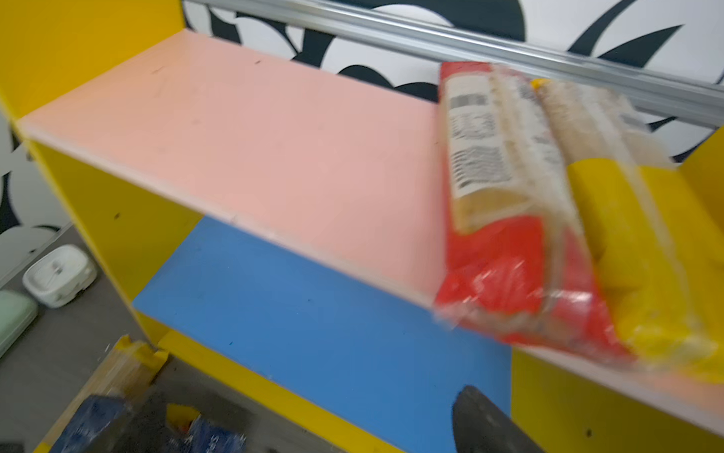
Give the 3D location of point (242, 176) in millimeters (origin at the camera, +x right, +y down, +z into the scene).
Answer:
(-85, -33, 225)

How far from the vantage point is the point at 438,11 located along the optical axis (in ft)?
1.446

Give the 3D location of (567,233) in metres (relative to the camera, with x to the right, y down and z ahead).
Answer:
(0.092, 0.003, 0.171)

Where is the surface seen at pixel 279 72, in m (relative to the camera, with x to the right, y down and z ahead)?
(-0.084, -0.143, 0.319)

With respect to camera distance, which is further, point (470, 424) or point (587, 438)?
point (587, 438)

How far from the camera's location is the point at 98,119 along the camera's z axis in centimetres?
23.4

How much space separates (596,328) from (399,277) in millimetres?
87

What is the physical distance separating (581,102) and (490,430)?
1.042ft

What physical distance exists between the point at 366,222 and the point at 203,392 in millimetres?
446

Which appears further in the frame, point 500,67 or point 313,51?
point 313,51

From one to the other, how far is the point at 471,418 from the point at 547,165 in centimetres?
17.4

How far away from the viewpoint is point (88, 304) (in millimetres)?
537

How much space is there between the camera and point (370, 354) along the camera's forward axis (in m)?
0.444

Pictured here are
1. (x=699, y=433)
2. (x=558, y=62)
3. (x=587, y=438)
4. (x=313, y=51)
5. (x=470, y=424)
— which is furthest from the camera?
(x=313, y=51)

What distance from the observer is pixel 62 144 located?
218 mm

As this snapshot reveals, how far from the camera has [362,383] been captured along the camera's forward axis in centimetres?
42.1

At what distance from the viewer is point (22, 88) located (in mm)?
214

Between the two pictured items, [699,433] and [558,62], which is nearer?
[699,433]

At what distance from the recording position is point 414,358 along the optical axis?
0.454 metres

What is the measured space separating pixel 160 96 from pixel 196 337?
0.282 meters

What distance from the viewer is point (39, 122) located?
0.221m

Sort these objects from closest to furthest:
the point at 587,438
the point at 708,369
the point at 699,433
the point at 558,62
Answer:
the point at 708,369 < the point at 699,433 < the point at 587,438 < the point at 558,62

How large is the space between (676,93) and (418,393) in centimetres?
42.9
